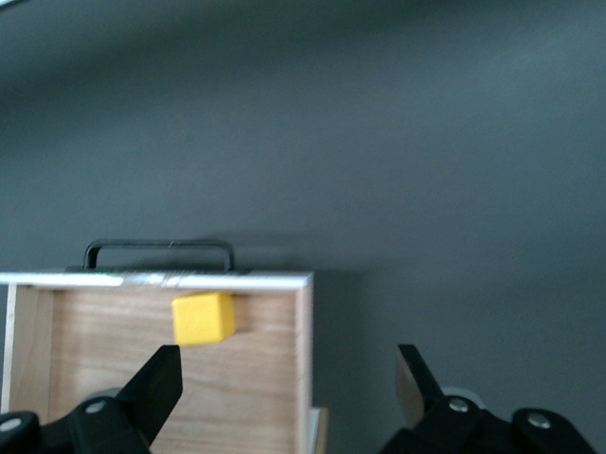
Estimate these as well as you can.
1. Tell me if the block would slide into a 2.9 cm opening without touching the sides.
nope
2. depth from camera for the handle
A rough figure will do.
51 cm
